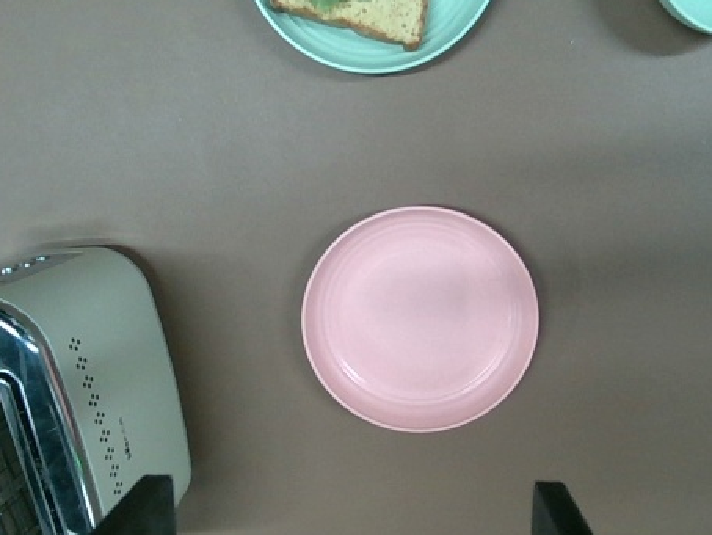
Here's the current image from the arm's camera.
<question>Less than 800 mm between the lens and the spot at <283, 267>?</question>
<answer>Yes</answer>
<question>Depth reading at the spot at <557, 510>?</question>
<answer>Around 129 mm</answer>
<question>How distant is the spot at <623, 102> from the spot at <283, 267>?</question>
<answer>Around 310 mm</answer>
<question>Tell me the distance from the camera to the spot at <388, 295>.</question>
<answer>Around 522 mm</answer>
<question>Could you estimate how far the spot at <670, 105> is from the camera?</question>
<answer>Around 475 mm</answer>
